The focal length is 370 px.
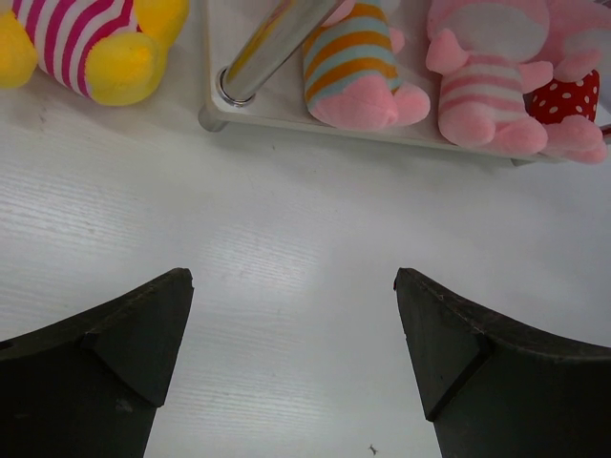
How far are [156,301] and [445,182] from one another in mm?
430

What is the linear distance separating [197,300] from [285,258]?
9.0 centimetres

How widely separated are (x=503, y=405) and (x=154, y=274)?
0.275m

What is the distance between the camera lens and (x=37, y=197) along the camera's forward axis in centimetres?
26.1

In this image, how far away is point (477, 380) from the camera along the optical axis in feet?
0.266

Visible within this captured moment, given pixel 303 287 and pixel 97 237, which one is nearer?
pixel 97 237

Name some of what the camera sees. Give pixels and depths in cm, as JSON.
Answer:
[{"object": "loose toy", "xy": [87, 49], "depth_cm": 22.2}]

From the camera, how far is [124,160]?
0.291 metres

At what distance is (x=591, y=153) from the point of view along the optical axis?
16.80 inches

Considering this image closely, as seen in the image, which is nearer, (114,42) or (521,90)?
(114,42)

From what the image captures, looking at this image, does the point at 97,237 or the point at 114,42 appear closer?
the point at 114,42

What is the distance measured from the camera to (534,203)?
573 millimetres

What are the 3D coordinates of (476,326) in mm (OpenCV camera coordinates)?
(39, 21, 86)

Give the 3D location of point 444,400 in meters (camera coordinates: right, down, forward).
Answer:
(0.037, 0.045, 0.101)

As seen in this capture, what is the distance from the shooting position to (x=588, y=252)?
646 mm

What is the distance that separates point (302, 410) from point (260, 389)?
5.0cm

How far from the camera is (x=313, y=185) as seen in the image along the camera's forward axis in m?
0.376

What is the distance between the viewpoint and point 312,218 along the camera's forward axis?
1.222 feet
